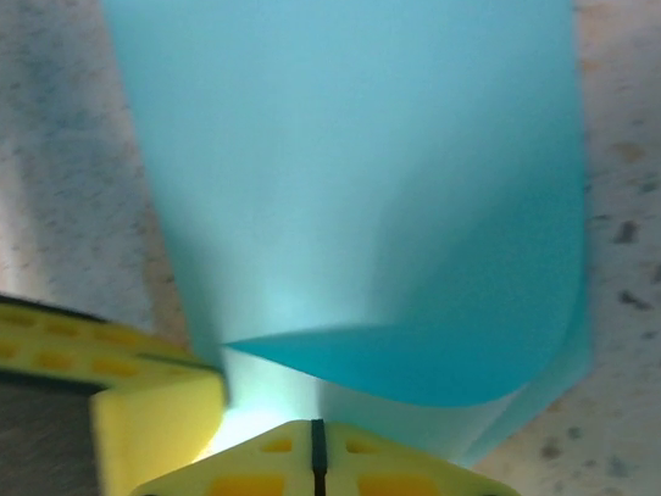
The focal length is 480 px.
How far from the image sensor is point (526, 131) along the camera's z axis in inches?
2.90

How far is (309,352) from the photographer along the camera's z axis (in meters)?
0.11

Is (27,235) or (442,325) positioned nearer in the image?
(442,325)

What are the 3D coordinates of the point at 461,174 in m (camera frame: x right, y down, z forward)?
(0.022, -0.012, 0.080)

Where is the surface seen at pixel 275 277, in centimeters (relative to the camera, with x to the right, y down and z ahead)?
(-1.2, 0.7, 10.6)

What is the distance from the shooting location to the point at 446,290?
0.09 metres

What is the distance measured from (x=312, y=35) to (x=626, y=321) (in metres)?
0.07

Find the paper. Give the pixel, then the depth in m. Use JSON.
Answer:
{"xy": [348, 155], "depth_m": 0.090}

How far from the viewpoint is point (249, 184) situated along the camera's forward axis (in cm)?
10.4

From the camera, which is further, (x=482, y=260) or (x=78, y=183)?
(x=78, y=183)

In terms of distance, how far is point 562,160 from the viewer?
72 millimetres

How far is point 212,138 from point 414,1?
51 millimetres

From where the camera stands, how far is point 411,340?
0.09 m

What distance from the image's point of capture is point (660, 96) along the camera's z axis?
65 mm

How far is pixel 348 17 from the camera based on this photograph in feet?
0.28

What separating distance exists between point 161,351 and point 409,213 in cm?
7.3

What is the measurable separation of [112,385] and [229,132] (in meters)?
0.06
